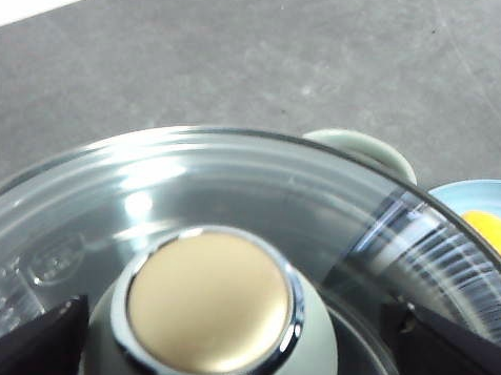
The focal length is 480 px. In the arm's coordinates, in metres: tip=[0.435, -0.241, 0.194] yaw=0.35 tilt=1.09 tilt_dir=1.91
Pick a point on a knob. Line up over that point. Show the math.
Knob: at (209, 338)
Spot straight below the gripper: (237, 308)
Gap right in the picture ≈ -0.006 m
Gap up in the picture ≈ -0.018 m
Picture right, in the arm's axes = (cos(yaw), sin(yaw)) = (cos(0.35), sin(0.35)) = (0.939, 0.343)
Picture up, in the arm's axes = (-sin(yaw), cos(yaw)) = (-0.343, 0.939)
Move = gap right · picture right + gap up · picture up = -0.006 · (0.939, 0.343) + (-0.018) · (-0.343, 0.939) = (0.001, -0.019) m
Target = tip + move = (0.435, -0.241) + (0.001, -0.019) = (0.436, -0.260) m
Length of the move = √(0.001² + (-0.019)²) = 0.019 m
Already lined up (within 0.02 m)? 0.019 < 0.02, so yes
